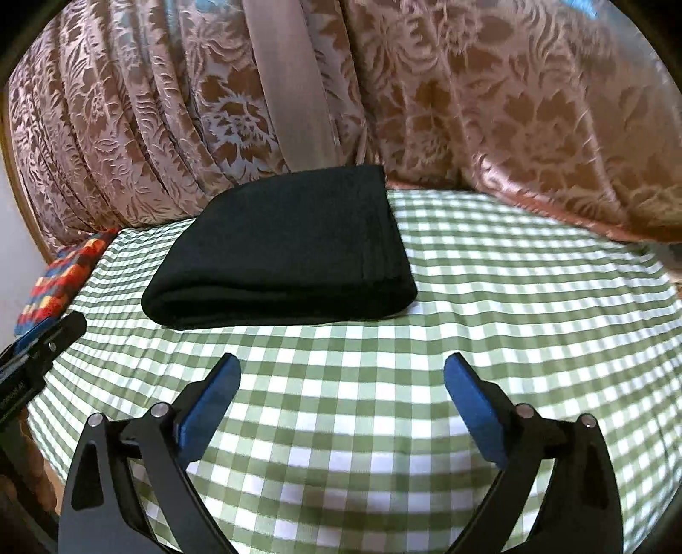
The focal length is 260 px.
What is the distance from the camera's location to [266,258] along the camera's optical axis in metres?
0.224

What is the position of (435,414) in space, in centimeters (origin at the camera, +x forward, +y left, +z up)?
(16.5, -7.0, -9.4)

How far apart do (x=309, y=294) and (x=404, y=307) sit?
88 mm

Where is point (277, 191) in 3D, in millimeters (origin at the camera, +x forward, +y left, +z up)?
(316, 81, 122)

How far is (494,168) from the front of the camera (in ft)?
1.109

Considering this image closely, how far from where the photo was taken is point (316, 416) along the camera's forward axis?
174 mm

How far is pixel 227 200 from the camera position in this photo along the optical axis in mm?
334

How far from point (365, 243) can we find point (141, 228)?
2.102ft

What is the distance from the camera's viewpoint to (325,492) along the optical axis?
0.129m

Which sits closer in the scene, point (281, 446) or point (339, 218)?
point (281, 446)

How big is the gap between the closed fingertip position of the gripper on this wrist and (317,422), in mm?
77

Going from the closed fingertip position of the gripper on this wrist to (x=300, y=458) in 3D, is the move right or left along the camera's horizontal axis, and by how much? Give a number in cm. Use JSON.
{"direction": "left", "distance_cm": 2.8}

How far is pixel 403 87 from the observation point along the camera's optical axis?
0.278 meters

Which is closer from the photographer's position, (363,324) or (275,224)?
(363,324)

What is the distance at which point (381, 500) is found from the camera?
0.121m

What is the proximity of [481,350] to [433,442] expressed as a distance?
0.293 feet

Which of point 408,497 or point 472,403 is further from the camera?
point 408,497

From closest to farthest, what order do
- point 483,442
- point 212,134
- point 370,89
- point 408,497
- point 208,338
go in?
point 483,442 → point 408,497 → point 208,338 → point 370,89 → point 212,134

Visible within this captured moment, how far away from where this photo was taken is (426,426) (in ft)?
0.523

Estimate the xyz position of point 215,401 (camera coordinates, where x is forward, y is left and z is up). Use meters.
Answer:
(0.084, 0.047, -0.044)

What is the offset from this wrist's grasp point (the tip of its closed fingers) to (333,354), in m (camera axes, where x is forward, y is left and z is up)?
(0.085, 0.007, -0.021)

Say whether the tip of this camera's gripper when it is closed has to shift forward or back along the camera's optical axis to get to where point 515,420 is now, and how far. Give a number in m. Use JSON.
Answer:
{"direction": "back", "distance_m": 0.068}

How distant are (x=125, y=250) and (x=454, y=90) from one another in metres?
0.720

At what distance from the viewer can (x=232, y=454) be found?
15.1 centimetres

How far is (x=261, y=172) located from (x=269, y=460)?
445mm

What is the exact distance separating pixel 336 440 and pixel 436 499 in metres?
0.081

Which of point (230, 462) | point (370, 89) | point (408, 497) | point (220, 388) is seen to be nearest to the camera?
point (220, 388)
